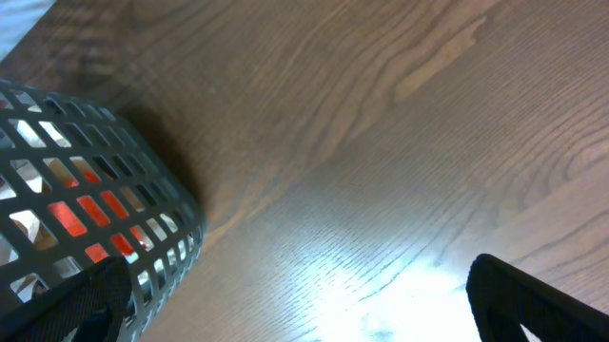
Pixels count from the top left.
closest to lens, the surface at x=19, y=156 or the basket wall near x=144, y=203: The surface at x=19, y=156
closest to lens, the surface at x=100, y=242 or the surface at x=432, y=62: The surface at x=100, y=242
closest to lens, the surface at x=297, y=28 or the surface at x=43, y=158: The surface at x=43, y=158
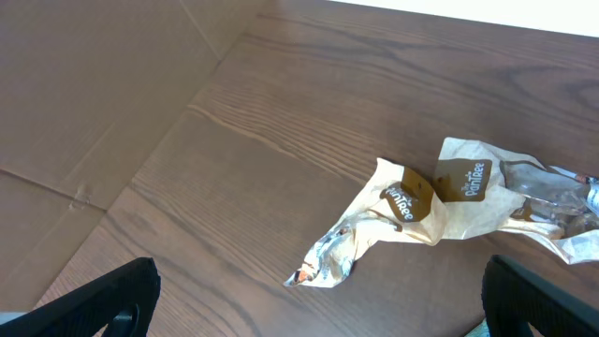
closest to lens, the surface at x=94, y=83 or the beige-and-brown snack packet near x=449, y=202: The beige-and-brown snack packet near x=449, y=202
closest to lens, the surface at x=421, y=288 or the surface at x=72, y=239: The surface at x=421, y=288
